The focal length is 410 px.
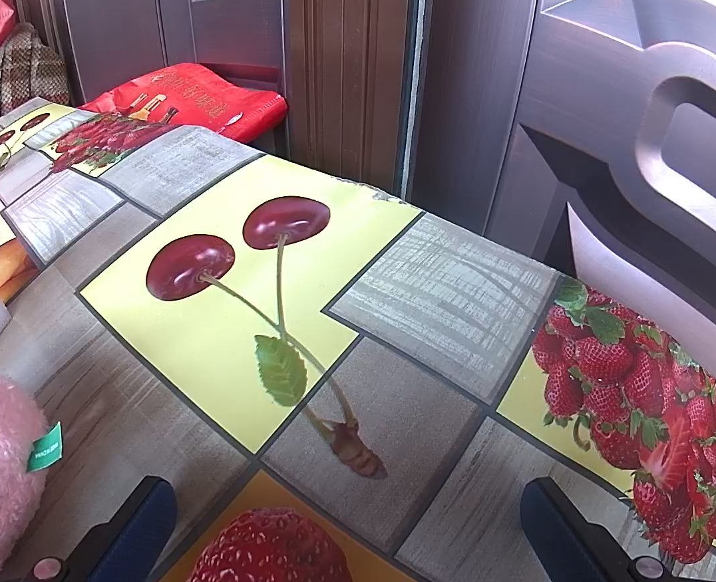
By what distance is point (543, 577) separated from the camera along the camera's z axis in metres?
0.083

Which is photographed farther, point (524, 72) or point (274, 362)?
point (524, 72)

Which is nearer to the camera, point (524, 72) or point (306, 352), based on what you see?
point (306, 352)

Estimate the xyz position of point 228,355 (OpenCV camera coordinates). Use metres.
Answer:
(-0.044, 0.021, 0.133)

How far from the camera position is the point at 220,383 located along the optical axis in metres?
0.125

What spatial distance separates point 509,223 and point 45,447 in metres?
0.451

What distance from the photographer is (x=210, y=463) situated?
4.20 inches

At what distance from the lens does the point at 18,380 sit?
0.406 feet

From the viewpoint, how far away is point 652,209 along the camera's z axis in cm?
30.9

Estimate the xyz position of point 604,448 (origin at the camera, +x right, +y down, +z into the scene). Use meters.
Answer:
(0.081, 0.048, 0.109)

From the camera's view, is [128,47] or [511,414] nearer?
[511,414]

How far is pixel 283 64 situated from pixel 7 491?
56.4cm

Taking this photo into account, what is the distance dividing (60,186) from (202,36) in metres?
0.496

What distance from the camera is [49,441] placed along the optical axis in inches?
3.32

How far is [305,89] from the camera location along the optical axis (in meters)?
0.331

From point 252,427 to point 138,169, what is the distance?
0.616 ft

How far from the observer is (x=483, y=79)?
352 mm

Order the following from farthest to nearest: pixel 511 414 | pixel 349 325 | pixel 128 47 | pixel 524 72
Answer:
pixel 128 47 → pixel 524 72 → pixel 349 325 → pixel 511 414

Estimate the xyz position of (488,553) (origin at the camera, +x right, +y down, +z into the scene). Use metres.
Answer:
(0.036, 0.069, 0.090)

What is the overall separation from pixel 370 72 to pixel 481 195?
7.98 inches

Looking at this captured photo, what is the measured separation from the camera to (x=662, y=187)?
11.48 inches

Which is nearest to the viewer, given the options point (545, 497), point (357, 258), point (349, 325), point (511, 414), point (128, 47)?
point (545, 497)

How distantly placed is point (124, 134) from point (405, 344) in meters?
0.274
